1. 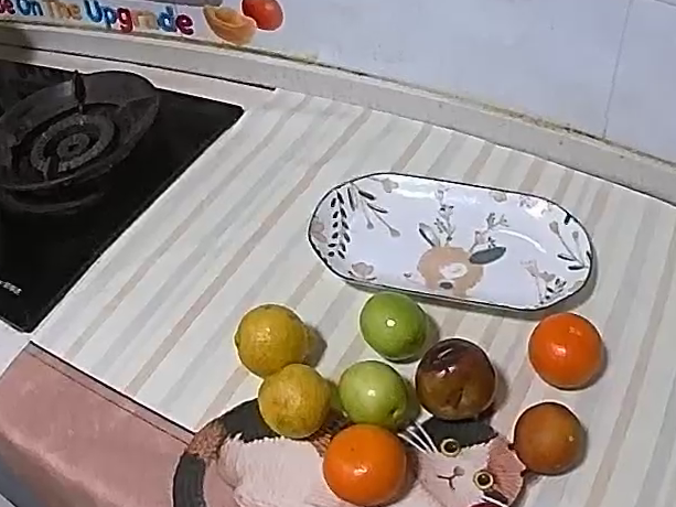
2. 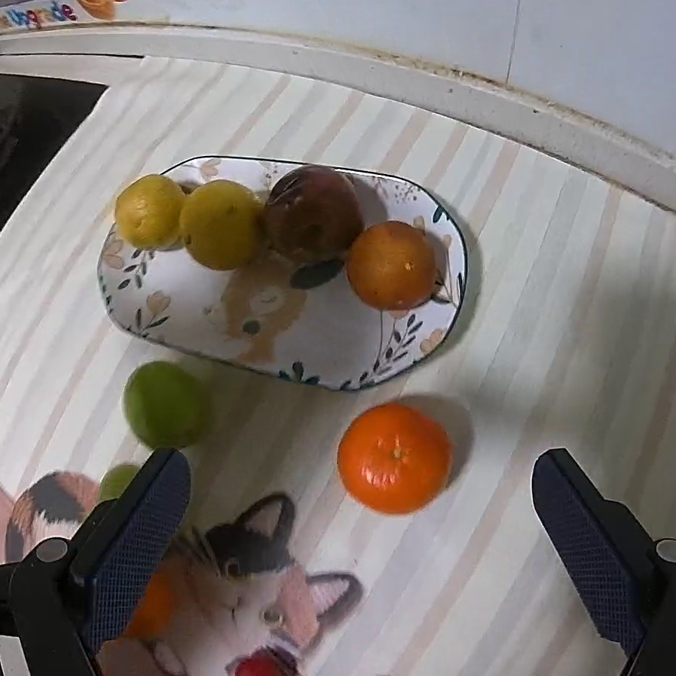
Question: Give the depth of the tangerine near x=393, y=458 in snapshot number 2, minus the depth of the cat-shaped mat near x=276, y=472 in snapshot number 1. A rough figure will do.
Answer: -0.30 m

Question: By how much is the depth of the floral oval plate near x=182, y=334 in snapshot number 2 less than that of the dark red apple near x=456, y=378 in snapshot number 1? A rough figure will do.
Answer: 0.21 m

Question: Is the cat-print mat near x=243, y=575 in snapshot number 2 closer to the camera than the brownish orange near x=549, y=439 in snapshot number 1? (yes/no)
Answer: Yes

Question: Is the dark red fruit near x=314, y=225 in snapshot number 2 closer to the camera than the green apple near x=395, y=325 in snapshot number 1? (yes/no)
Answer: Yes

